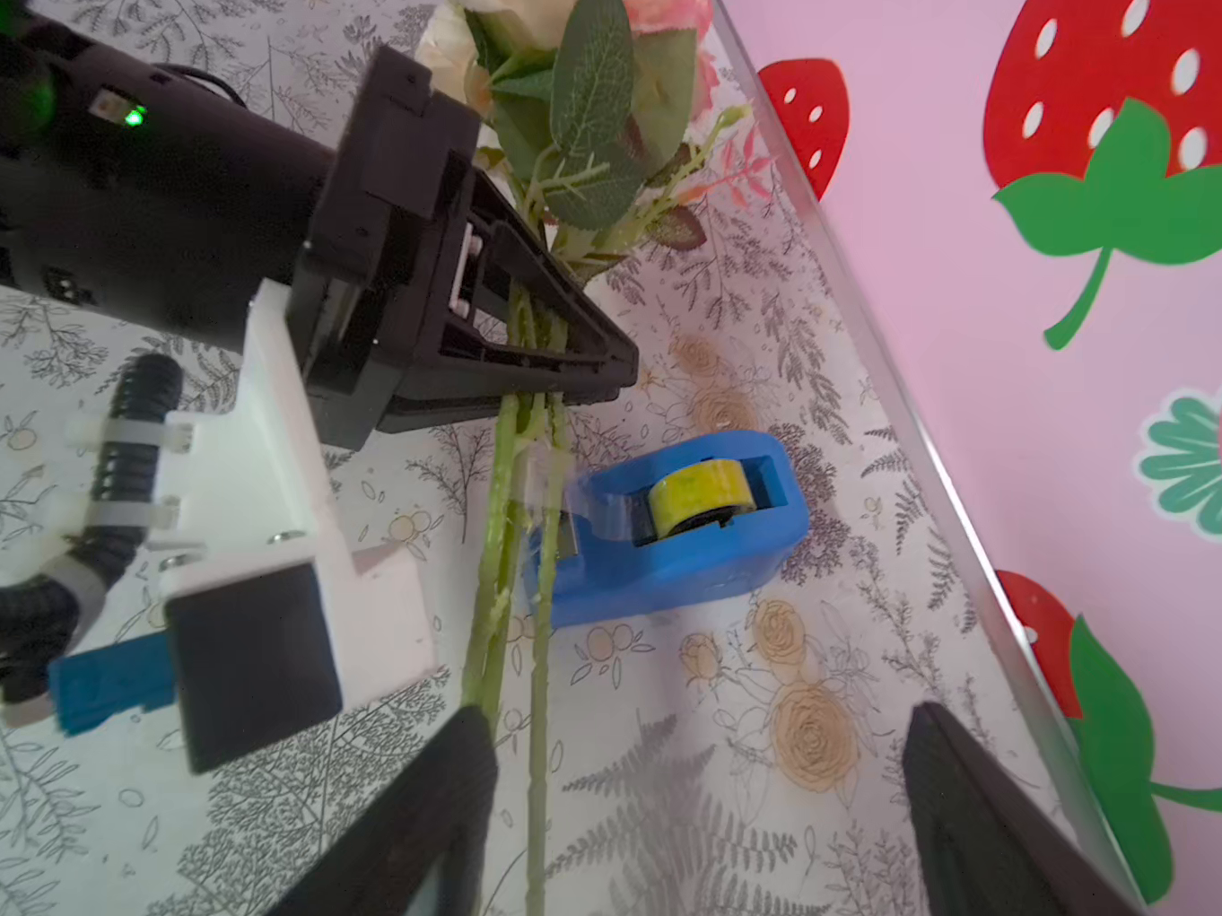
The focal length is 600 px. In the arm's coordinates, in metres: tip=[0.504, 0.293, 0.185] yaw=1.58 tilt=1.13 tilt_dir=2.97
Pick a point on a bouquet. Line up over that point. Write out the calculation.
Bouquet: pixel (586, 60)
Where the gripper would land: (543, 821)
Offset right in the image ≈ -0.039 m, after correcting for the viewing angle (in raw pixels, the point is right of the landing spot)
Offset up in the image ≈ 0.168 m
Image right, in the arm's axes = (cos(yaw), sin(yaw)) = (cos(1.58), sin(1.58)) = (-0.009, 1.000)
Image up, in the arm's axes = (-sin(yaw), cos(yaw)) = (-1.000, -0.009)
Move = offset right × image right + offset up × image up = -0.039 × (-0.009, 1.000) + 0.168 × (-1.000, -0.009) = (-0.168, -0.041) m
Target = tip + move = (0.504, 0.293) + (-0.168, -0.041) = (0.336, 0.252) m
Length of the move = √((-0.168)² + (-0.041)²) = 0.173 m
Lined up already (within 0.02 m)? 0.173 ≥ 0.02, so no
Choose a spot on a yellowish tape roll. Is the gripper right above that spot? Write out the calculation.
Yellowish tape roll: pixel (698, 486)
Where the gripper would land: (543, 821)
Offset right in the image ≈ 0.035 m
Offset up in the image ≈ 0.103 m
Image right, in the arm's axes = (cos(yaw), sin(yaw)) = (cos(1.58), sin(1.58)) = (-0.009, 1.000)
Image up, in the arm's axes = (-sin(yaw), cos(yaw)) = (-1.000, -0.009)
Move = offset right × image right + offset up × image up = 0.035 × (-0.009, 1.000) + 0.103 × (-1.000, -0.009) = (-0.103, 0.034) m
Target = tip + move = (0.504, 0.293) + (-0.103, 0.034) = (0.401, 0.327) m
Length of the move = √((-0.103)² + 0.034²) = 0.108 m
Lined up (within 0.02 m)? 0.108 ≥ 0.02, so no
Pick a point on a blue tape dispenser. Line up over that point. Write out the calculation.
Blue tape dispenser: pixel (689, 545)
Where the gripper would land: (543, 821)
Offset right in the image ≈ 0.037 m
Offset up in the image ≈ 0.087 m
Image right, in the arm's axes = (cos(yaw), sin(yaw)) = (cos(1.58), sin(1.58)) = (-0.009, 1.000)
Image up, in the arm's axes = (-sin(yaw), cos(yaw)) = (-1.000, -0.009)
Move = offset right × image right + offset up × image up = 0.037 × (-0.009, 1.000) + 0.087 × (-1.000, -0.009) = (-0.087, 0.036) m
Target = tip + move = (0.504, 0.293) + (-0.087, 0.036) = (0.417, 0.329) m
Length of the move = √((-0.087)² + 0.036²) = 0.094 m
Lined up already (within 0.02 m)? 0.094 ≥ 0.02, so no
